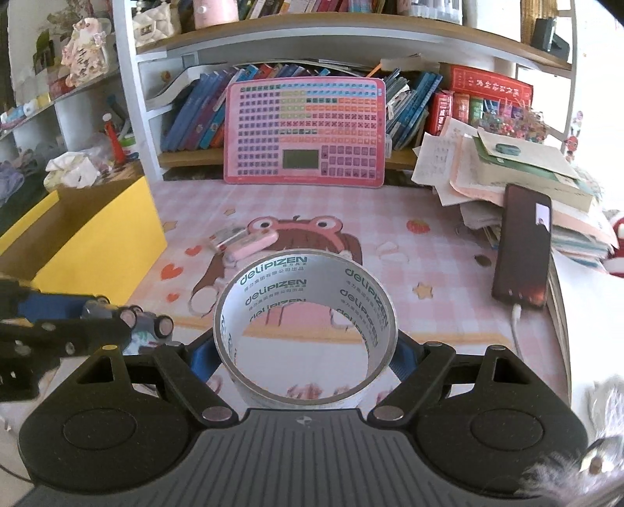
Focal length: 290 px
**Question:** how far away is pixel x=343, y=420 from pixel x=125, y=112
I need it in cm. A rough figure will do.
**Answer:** about 91 cm

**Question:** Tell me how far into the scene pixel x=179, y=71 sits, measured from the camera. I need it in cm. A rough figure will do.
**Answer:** about 66 cm

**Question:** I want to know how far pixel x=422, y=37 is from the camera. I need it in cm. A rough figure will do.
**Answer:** about 43 cm

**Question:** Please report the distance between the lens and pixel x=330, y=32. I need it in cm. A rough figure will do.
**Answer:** about 47 cm

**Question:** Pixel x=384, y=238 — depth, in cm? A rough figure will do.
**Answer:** about 40 cm

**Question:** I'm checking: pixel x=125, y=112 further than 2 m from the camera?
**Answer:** no

